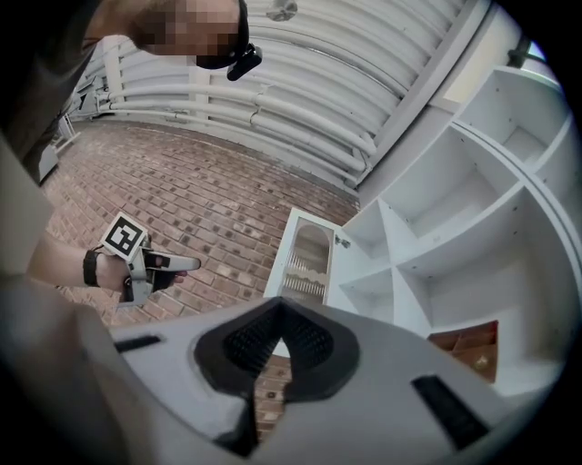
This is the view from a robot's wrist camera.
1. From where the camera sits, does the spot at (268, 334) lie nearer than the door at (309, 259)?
yes
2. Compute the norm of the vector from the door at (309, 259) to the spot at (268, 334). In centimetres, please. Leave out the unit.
52.4
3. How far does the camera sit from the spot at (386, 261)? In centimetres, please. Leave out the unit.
59.9
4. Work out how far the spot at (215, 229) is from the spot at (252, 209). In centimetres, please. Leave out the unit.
24.1
